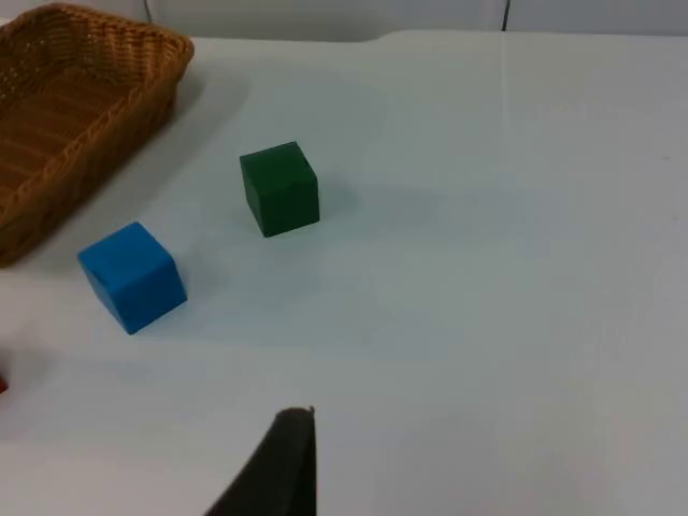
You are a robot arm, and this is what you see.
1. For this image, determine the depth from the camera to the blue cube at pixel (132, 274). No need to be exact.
18 in
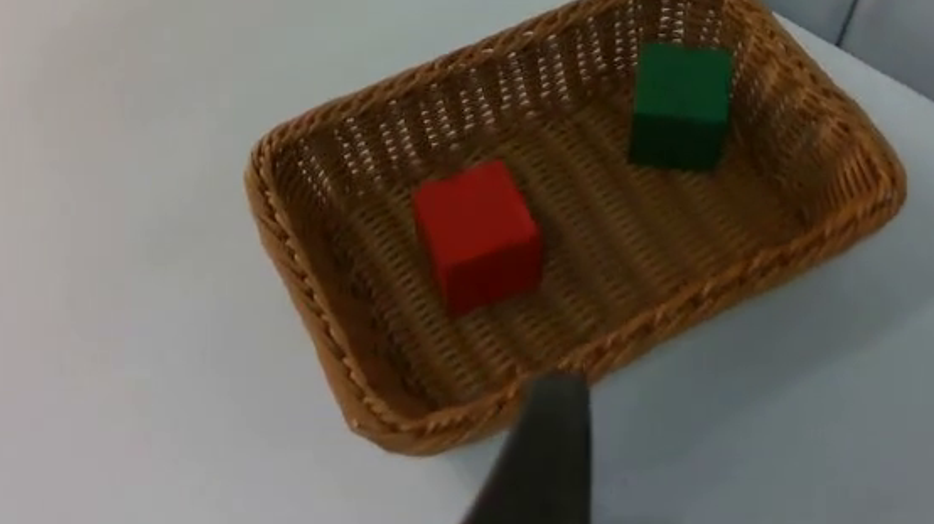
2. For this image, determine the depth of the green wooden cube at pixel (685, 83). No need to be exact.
21 in
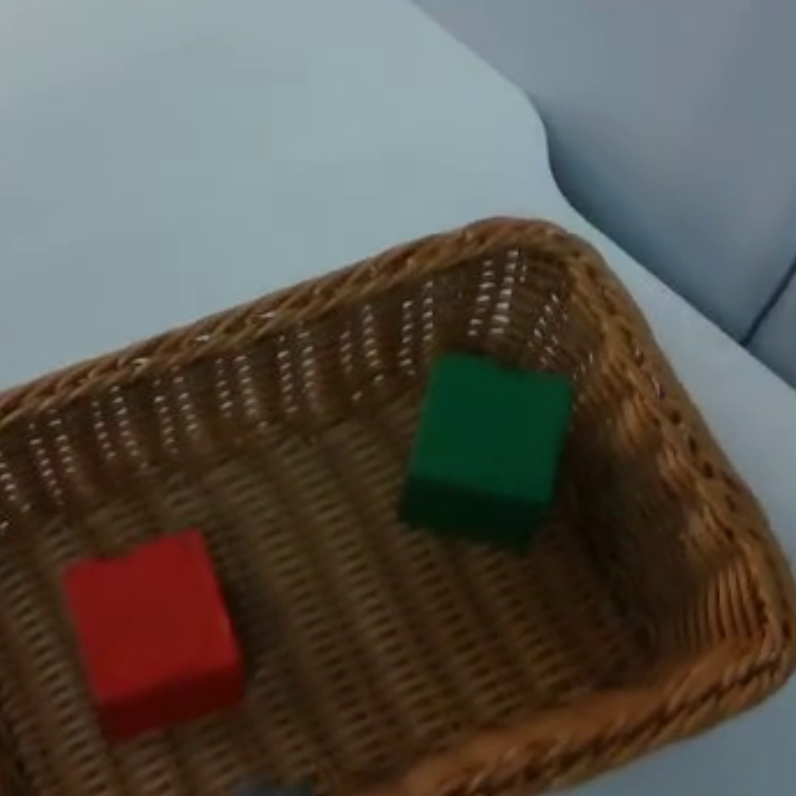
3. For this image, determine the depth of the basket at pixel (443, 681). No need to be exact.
20 in
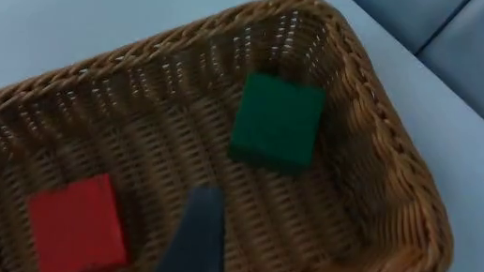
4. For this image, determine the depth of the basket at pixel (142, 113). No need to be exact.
16 in
